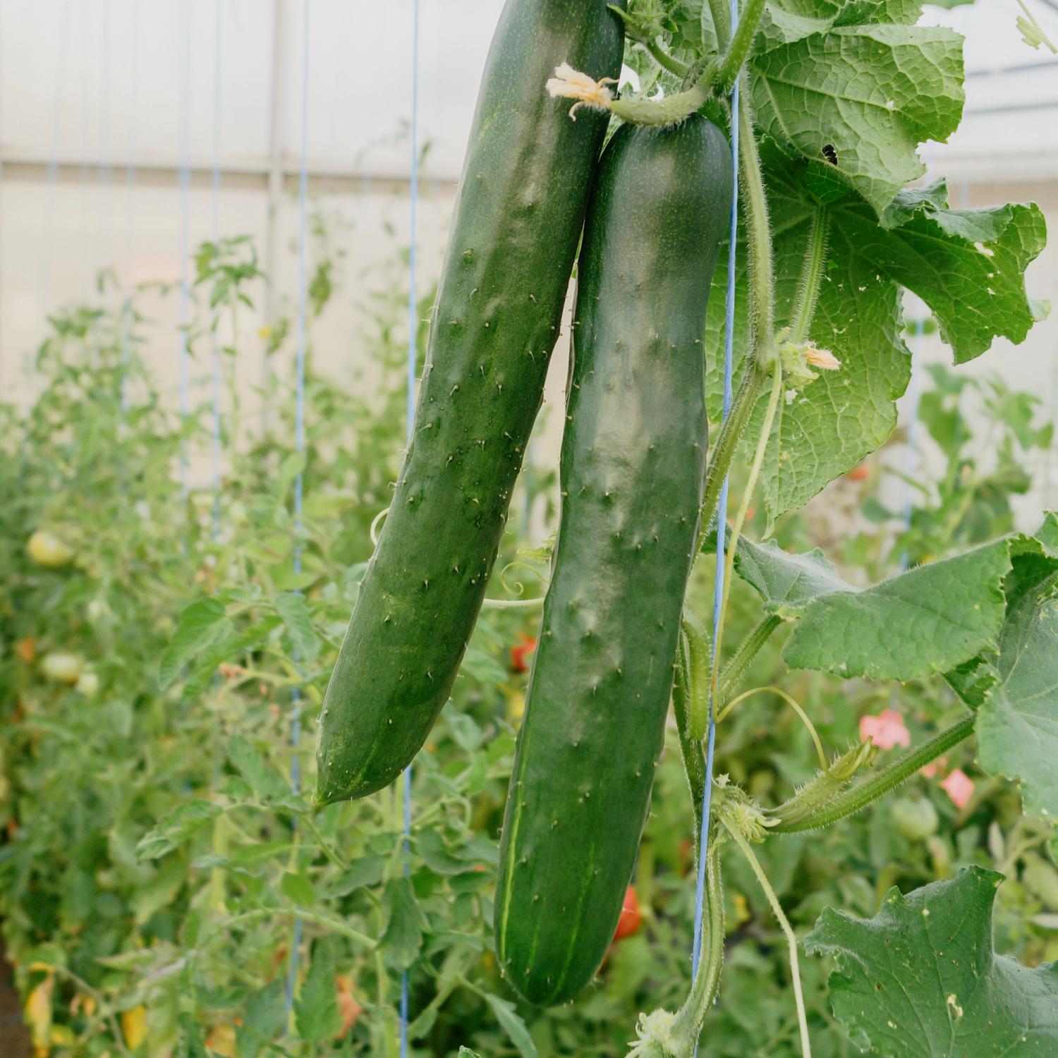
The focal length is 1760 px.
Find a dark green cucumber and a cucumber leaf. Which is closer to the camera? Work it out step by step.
Dark green cucumber: at (616, 554), depth ≈ 51.9 cm
Cucumber leaf: at (875, 313), depth ≈ 64.4 cm
Depths: 51.9 < 64.4
Closer to the camera: dark green cucumber
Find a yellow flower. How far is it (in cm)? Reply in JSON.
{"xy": [580, 89], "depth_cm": 50.5}
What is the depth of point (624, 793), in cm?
51.7
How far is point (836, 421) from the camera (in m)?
0.65
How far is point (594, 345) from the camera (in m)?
0.53
